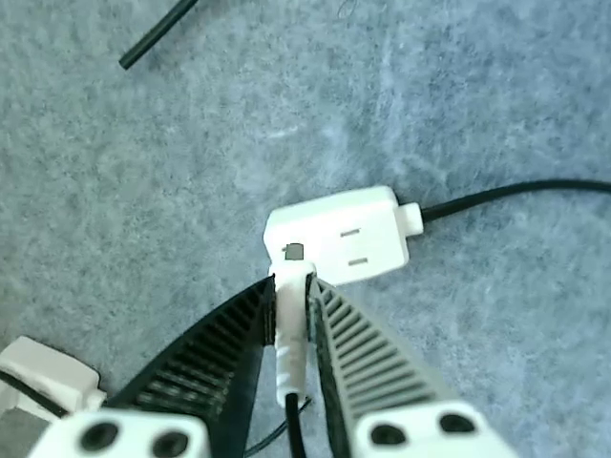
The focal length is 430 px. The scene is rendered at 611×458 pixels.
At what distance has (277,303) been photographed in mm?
133

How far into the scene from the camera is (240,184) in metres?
0.179

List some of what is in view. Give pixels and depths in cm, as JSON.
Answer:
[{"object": "white two-prong plug", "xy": [290, 334], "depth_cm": 13.1}, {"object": "white outlet socket", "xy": [336, 238], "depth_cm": 15.4}]

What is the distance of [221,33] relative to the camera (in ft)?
0.523

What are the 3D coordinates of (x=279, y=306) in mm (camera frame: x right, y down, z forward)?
(-8, 24, 133)

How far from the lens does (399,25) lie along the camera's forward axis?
146 millimetres

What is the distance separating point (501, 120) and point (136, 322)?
18.7cm

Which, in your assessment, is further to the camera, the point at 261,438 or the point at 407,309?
the point at 261,438

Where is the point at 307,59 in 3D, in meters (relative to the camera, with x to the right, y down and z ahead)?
(0.001, -0.061, 0.156)

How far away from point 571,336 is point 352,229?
0.332ft

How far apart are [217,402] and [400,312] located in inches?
4.55

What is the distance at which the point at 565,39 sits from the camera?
13.9 centimetres

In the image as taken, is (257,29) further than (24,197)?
No

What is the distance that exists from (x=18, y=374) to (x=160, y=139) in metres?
0.142

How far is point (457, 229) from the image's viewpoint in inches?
6.57

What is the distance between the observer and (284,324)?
132 millimetres

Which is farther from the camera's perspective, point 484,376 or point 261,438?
point 261,438

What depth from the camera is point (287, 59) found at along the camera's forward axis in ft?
0.517
